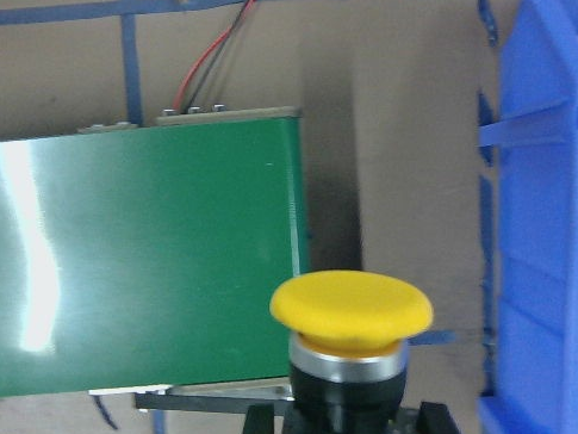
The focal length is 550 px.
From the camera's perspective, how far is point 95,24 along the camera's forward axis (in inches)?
14.90

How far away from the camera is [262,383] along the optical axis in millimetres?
321

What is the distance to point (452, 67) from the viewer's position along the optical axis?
373 millimetres

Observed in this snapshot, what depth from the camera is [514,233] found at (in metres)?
0.342

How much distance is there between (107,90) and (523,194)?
27.6 centimetres

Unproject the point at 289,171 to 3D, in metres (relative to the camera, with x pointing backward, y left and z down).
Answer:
(-0.314, 0.000, -0.026)

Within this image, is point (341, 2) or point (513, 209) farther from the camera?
point (341, 2)

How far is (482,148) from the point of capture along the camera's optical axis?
1.235ft

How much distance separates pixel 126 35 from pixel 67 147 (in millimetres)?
105

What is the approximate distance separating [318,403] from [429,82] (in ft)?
0.957

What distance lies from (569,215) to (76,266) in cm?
26.2

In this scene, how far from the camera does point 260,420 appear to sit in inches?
5.47

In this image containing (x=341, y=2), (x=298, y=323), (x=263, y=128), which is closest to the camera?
(x=298, y=323)

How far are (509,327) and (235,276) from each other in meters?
0.184

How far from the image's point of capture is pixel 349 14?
1.223ft

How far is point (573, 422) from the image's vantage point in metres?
0.257

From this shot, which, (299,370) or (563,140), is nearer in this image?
(299,370)

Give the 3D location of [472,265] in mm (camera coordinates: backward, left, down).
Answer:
(-385, -129, 34)

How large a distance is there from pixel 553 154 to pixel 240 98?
0.202 metres

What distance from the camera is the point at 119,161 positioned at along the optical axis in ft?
1.033

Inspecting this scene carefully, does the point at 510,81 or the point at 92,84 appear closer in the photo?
the point at 510,81

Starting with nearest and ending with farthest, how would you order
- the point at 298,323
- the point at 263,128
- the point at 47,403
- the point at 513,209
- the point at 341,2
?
1. the point at 298,323
2. the point at 263,128
3. the point at 513,209
4. the point at 341,2
5. the point at 47,403

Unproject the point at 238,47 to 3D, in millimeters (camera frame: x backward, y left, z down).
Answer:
(-377, 33, -113)
